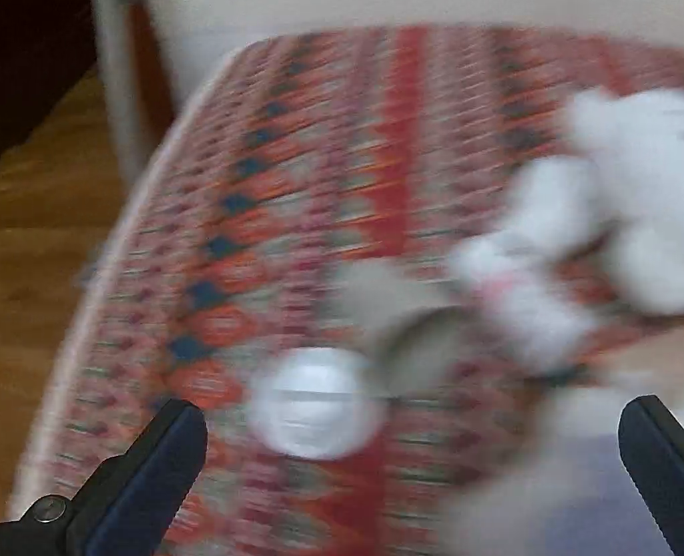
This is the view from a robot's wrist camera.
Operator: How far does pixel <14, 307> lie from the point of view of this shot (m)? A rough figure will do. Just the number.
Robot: 1.01
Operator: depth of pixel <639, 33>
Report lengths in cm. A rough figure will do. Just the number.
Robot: 51
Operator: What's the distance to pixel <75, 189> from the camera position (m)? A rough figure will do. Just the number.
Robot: 1.22
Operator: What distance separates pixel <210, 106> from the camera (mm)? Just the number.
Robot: 479
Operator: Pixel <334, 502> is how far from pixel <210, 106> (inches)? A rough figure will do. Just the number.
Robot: 16
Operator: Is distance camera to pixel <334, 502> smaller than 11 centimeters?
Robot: Nope.
